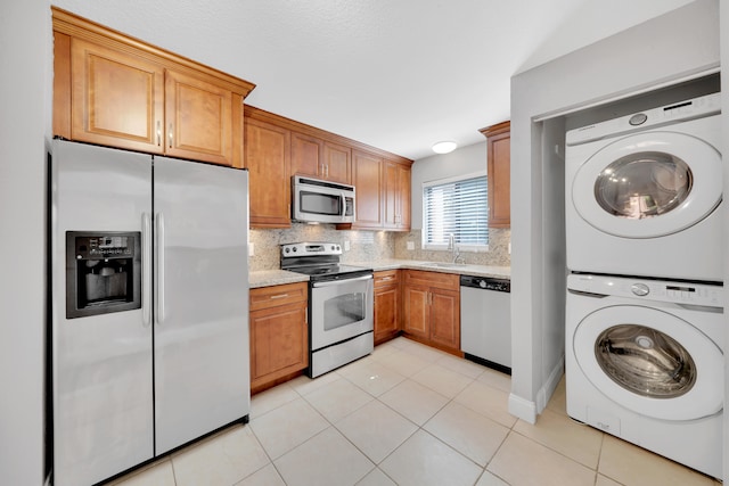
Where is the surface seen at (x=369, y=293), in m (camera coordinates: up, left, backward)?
(-0.53, -0.05, -2.85)

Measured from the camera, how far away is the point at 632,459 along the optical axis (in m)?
1.50

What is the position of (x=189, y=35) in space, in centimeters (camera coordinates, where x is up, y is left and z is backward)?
(116, 98, -150)

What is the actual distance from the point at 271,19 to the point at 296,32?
138mm

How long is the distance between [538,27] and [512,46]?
149mm

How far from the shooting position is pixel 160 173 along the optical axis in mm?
1493

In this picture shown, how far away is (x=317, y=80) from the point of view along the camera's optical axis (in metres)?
1.94

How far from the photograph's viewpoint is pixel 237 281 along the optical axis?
1774 millimetres

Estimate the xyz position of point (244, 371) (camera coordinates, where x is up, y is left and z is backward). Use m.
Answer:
(-0.87, 0.82, -1.83)

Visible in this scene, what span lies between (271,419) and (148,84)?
2.29m

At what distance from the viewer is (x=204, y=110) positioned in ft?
5.97

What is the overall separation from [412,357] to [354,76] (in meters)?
2.60

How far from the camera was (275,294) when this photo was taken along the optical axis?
2184 mm

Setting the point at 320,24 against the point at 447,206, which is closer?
the point at 320,24

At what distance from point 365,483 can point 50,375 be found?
1657mm

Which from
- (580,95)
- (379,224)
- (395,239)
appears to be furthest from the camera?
(395,239)

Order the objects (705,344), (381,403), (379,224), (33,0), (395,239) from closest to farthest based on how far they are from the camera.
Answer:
(33,0)
(705,344)
(381,403)
(379,224)
(395,239)

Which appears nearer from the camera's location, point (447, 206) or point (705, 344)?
point (705, 344)

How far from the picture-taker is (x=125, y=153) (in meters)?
1.40

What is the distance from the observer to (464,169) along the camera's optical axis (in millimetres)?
3393

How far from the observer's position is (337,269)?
9.29 feet

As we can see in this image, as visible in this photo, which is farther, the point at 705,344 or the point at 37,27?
the point at 705,344

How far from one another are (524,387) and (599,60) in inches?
82.5
